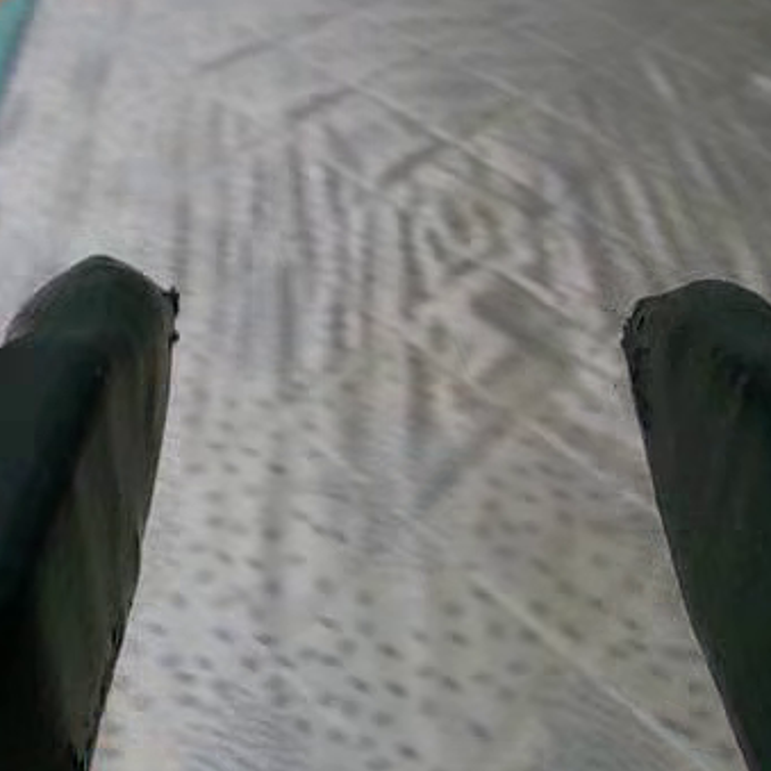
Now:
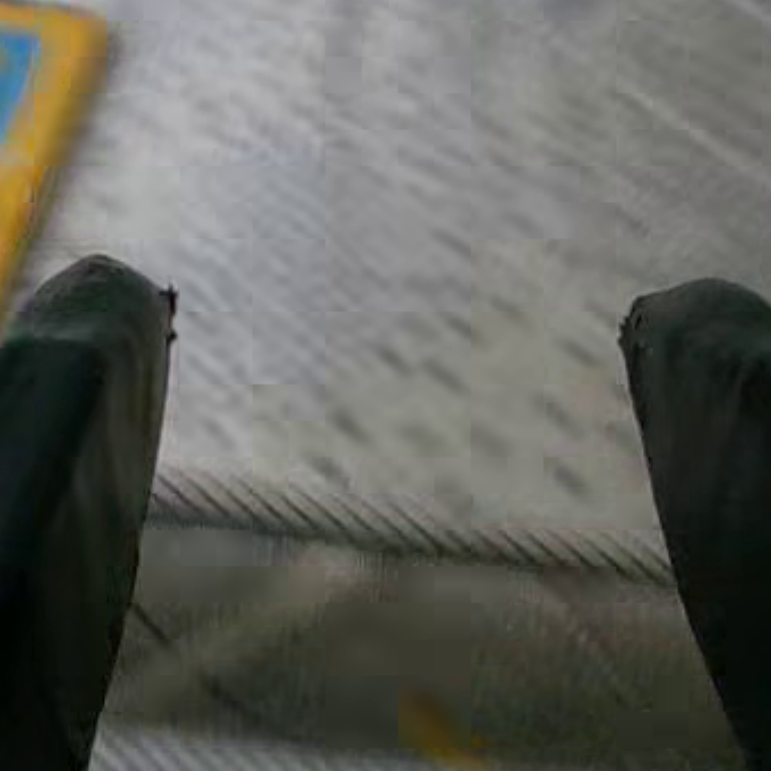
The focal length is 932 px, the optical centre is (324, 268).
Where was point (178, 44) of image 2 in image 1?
[160, 596]
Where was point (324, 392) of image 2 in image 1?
out of view
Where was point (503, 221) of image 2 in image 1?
[408, 757]
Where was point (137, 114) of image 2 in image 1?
[135, 687]
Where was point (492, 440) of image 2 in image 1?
out of view
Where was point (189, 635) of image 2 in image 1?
out of view
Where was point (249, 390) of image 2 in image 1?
out of view
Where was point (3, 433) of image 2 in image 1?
on the gripper
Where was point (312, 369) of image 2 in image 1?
out of view
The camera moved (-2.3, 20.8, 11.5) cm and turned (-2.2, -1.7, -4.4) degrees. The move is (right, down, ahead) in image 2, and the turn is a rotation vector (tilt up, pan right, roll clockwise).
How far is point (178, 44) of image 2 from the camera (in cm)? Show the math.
Match in image 1: (160, 596)
Lens distortion: small
Corrected for the turn = (160, 596) rotated by (2.2, 1.7, 4.4) degrees = (167, 543)
Shift in y = 543 − 44 = 499 px
Pixels from centre = 543 − 268 = 275 px
Depth = (focal length × move down − pixels from centre × move ahead) ÷ shift = (932 × 20.8 − 275 × 11.5) ÷ 499 = (19385.6 − 3162.5) ÷ 499 = 16223.1 ÷ 499 = 32.5 cm
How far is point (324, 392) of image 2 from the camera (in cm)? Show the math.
Match in image 1: out of view, so can't triangulate
Depth by eye ≈ 23.3 cm
